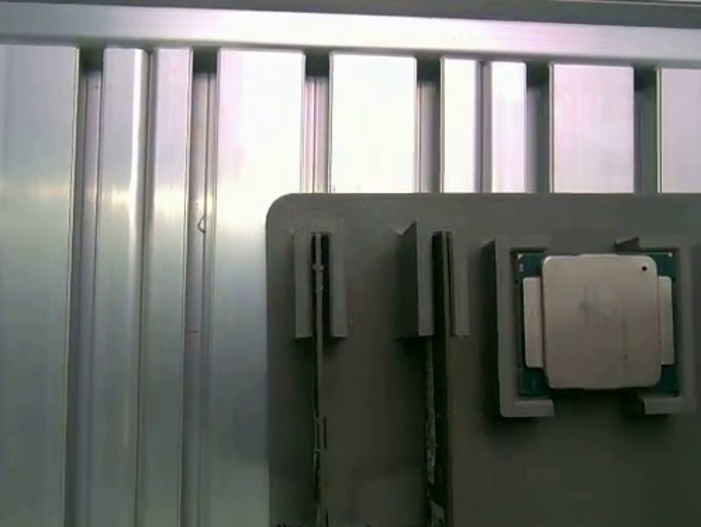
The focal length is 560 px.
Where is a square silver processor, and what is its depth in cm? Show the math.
Position in the image: (600, 296)
Edges: (599, 255), (603, 388)
Size in pixels = √((603 - 599)² + (388 - 255)²) = 133 px
True size ≈ 4.2 cm
Distance = focal length × true size / size in pixels = 560 × 4.2 / 133 = 17.7 cm
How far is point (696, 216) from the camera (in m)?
0.192
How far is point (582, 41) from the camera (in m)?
0.200
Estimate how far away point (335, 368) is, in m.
0.184
